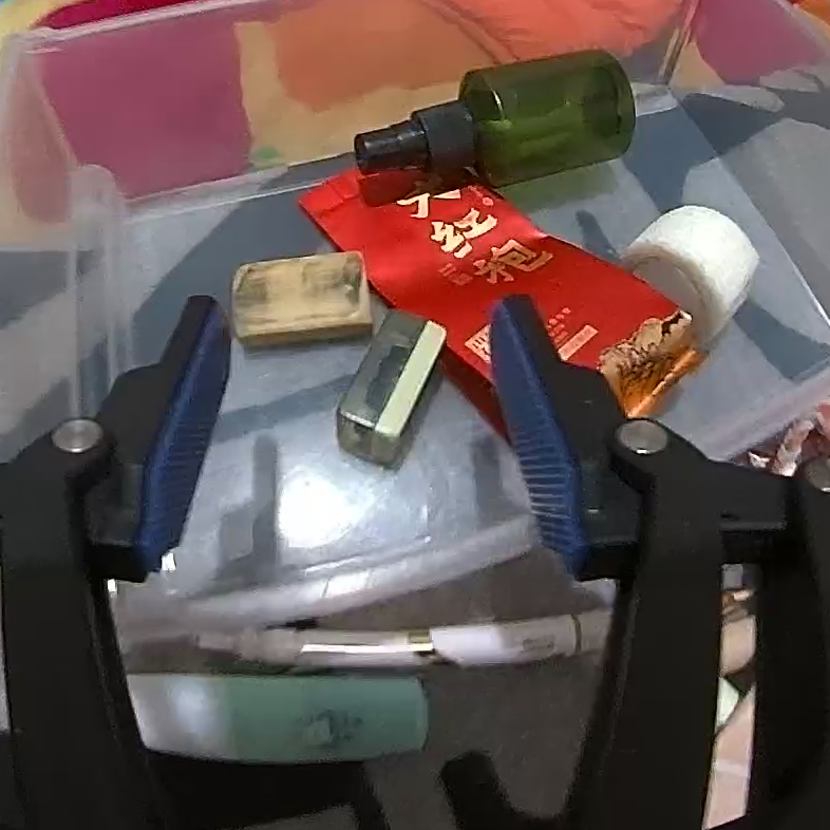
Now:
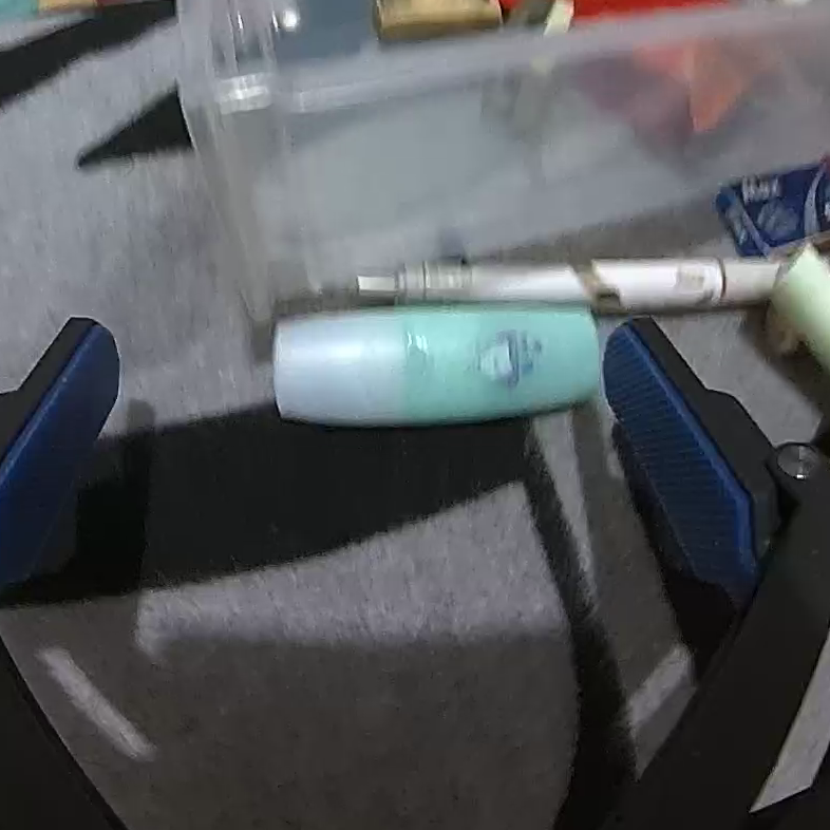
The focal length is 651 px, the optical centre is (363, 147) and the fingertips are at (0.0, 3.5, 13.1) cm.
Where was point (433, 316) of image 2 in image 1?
[262, 683]
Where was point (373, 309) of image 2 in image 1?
[208, 670]
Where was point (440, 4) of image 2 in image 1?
[302, 309]
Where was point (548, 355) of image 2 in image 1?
[369, 728]
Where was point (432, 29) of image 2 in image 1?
[292, 338]
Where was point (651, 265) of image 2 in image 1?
[495, 629]
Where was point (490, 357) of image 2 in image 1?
[311, 729]
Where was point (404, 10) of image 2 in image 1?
[261, 316]
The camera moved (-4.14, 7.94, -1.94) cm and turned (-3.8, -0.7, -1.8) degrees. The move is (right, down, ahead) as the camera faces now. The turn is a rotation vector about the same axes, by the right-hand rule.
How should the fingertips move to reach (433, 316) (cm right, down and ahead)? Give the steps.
Match in image 1: (262, 683)
Lens distortion: too large to triangulate
Estimated depth ≈ 13.6 cm
Right of the camera = (x − centre x) × depth / focal length = (433 − 363) × 13.6 / 651 = 1.5 cm
Down from the camera = (y − centre y) × depth / focal length = (316 − 147) × 13.6 / 651 = 3.5 cm
Offset = (right, down, depth) − fingertips = (1.5, 3.5, 13.6) − (0.0, 3.5, 13.1) = (1.5, 0.0, 0.5) cm
Between the fingers? yes
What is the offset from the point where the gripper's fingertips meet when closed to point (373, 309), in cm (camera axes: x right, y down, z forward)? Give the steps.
Match in image 1: (208, 670)
Lens distortion: too large to triangulate
Estimated depth ≈ 15.2 cm
Right of the camera = (x − centre x) × depth / focal length = (373 − 363) × 15.2 / 651 = 0.2 cm
Down from the camera = (y − centre y) × depth / focal length = (309 − 147) × 15.2 / 651 = 3.8 cm
Offset = (right, down, depth) − fingertips = (0.2, 3.8, 15.2) − (0.0, 3.5, 13.1) = (0.2, 0.3, 2.1) cm
Between the fingers? no
